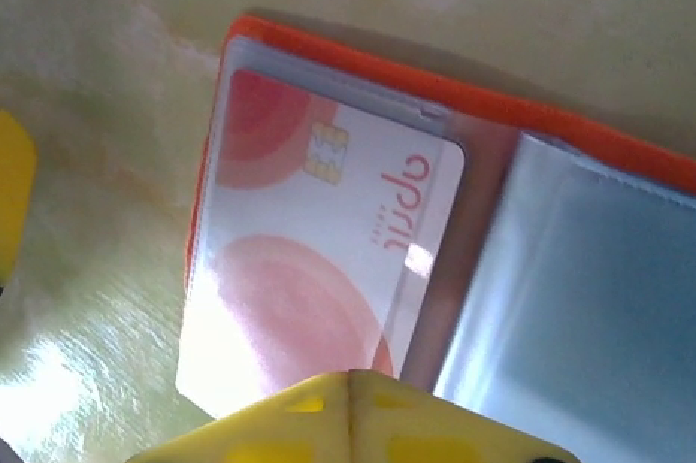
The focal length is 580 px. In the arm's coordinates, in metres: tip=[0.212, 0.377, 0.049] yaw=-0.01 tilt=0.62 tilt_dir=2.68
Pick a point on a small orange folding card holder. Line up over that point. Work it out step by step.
Small orange folding card holder: at (634, 321)
Where the gripper would land: (419, 336)
Gap right in the image ≈ 0.037 m
Gap up in the image ≈ 0.010 m
Image right, in the arm's axes = (cos(yaw), sin(yaw)) = (cos(-0.01), sin(-0.01)) = (1.000, -0.010)
Image up, in the arm's axes = (-sin(yaw), cos(yaw)) = (0.010, 1.000)
Move = gap right × image right + gap up × image up = 0.037 × (1.000, -0.010) + 0.010 × (0.010, 1.000) = (0.037, 0.010) m
Goal = tip + move = (0.212, 0.377) + (0.037, 0.010) = (0.249, 0.387) m
Distance to move = √(0.037² + 0.010²) = 0.038 m
Lined up to begin with (within 0.02 m)? 0.038 ≥ 0.02, so no
